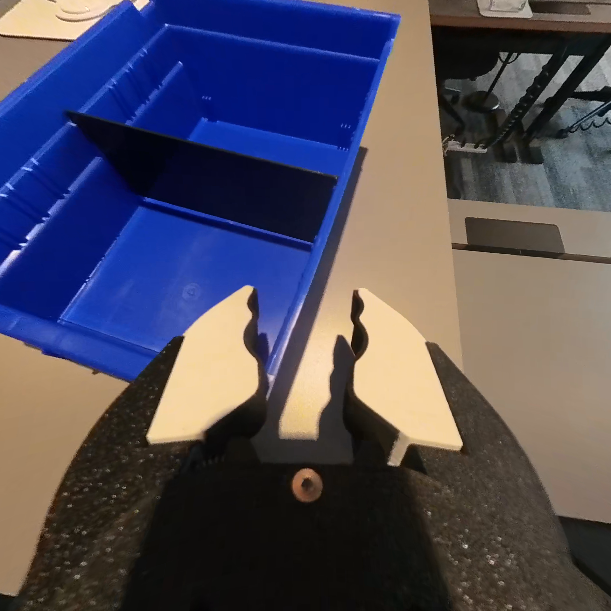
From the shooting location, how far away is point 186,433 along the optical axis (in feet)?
0.200

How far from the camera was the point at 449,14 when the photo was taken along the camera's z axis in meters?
1.162

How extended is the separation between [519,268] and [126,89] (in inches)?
33.20

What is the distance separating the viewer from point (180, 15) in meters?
0.224

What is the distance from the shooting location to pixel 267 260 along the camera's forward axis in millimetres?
231

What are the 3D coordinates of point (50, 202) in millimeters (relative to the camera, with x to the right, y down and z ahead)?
(-185, -75, 186)

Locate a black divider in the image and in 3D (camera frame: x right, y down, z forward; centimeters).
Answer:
(211, 168), at (-6.8, -9.9, 18.5)

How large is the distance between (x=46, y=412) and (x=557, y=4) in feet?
7.265

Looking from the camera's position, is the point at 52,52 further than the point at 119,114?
Yes

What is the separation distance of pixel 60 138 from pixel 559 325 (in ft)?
2.967

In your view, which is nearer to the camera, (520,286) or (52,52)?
(52,52)

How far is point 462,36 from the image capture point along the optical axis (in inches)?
49.30

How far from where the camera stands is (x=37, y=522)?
163mm

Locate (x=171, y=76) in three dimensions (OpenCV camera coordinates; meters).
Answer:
(-0.129, -0.221, 0.247)

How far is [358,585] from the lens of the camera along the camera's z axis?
38mm

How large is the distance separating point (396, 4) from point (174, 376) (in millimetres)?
613

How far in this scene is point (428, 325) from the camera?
20.8 cm

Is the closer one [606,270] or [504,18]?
[606,270]

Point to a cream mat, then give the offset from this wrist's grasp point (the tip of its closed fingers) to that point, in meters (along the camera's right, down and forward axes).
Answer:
[49,23], offset (-0.382, -0.411, 0.240)
